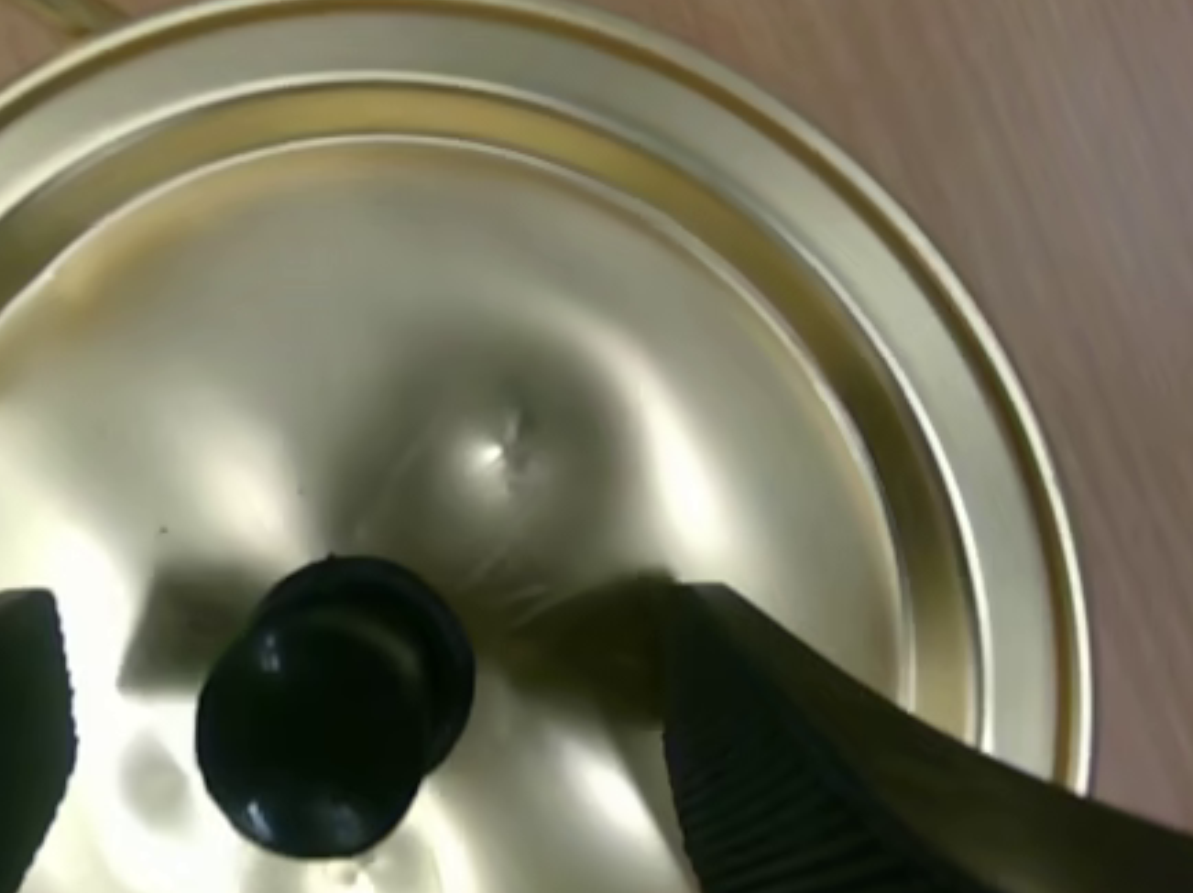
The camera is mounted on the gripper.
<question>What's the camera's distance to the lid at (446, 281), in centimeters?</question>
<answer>Close to 14.0 centimeters.</answer>
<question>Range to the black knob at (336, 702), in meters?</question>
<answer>The black knob at (336, 702) sits about 0.107 meters away.</answer>
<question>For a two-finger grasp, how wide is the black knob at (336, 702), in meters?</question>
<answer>It's about 0.024 meters across.</answer>
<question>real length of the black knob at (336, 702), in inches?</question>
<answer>I make the black knob at (336, 702) about 1.3 inches.</answer>
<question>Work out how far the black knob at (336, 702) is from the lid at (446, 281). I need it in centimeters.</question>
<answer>5.6 centimeters or so.</answer>
